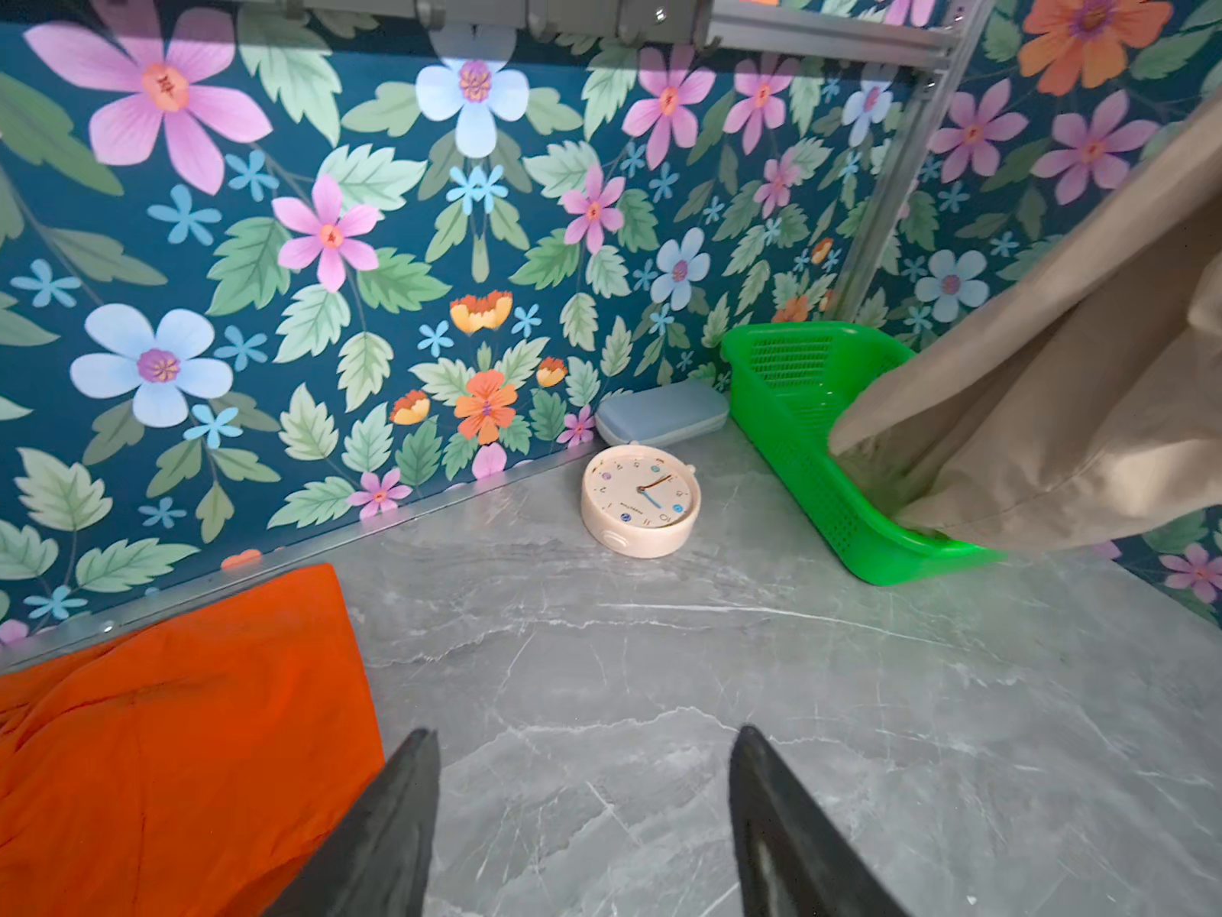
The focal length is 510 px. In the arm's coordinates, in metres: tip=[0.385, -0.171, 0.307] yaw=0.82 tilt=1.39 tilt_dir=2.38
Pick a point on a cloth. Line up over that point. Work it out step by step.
Cloth: at (146, 775)
Going straight down, the gripper lands: below the picture
Error right in the picture ≈ -0.250 m
Error up in the picture ≈ 0.103 m
Picture right, in the arm's axes = (cos(yaw), sin(yaw)) = (cos(0.82), sin(0.82)) = (0.682, 0.731)
Picture up, in the arm's axes = (-sin(yaw), cos(yaw)) = (-0.731, 0.682)
Move = error right · picture right + error up · picture up = -0.250 · (0.682, 0.731) + 0.103 · (-0.731, 0.682) = (-0.246, -0.113) m
Goal = tip + move = (0.385, -0.171) + (-0.246, -0.113) = (0.139, -0.284) m
Length of the move = √((-0.246)² + (-0.113)²) = 0.271 m
Lined up before moving (within 0.02 m)? 0.271 ≥ 0.02, so no
